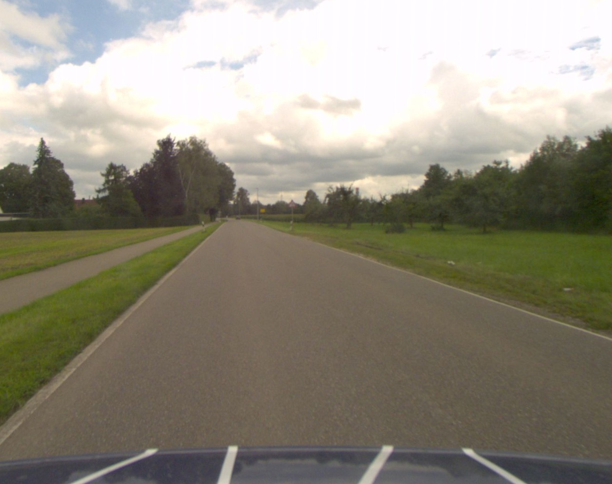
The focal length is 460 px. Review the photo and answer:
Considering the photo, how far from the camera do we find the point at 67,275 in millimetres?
15017

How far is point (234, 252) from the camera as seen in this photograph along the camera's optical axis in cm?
1905

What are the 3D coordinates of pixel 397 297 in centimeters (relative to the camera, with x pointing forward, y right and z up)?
(966, 170, -108)

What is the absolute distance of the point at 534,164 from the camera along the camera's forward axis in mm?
62799

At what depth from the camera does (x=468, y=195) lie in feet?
164

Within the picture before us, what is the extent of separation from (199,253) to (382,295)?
34.9ft

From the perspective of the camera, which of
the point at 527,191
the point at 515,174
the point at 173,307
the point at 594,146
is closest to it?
the point at 173,307

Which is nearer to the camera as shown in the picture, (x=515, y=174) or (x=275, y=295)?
(x=275, y=295)

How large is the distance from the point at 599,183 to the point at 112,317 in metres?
56.4

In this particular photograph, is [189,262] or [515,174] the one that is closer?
[189,262]

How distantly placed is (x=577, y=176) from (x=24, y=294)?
182 feet

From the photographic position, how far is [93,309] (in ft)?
24.7

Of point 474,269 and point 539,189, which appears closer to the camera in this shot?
point 474,269

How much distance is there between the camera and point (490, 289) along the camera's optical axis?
36.4ft

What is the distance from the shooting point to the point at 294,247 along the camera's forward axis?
2220cm

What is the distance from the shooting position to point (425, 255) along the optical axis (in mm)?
18108

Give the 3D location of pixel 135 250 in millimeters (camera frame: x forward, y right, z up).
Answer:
(25637, -10218, -516)

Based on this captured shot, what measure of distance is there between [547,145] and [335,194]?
2704 centimetres

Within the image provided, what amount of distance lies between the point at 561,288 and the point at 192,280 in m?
8.14

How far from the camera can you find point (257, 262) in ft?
50.9

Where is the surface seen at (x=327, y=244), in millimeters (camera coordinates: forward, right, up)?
(26384, 877, -90)

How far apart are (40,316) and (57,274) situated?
8455 mm

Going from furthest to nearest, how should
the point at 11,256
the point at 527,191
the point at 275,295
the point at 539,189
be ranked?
the point at 527,191 → the point at 539,189 → the point at 11,256 → the point at 275,295
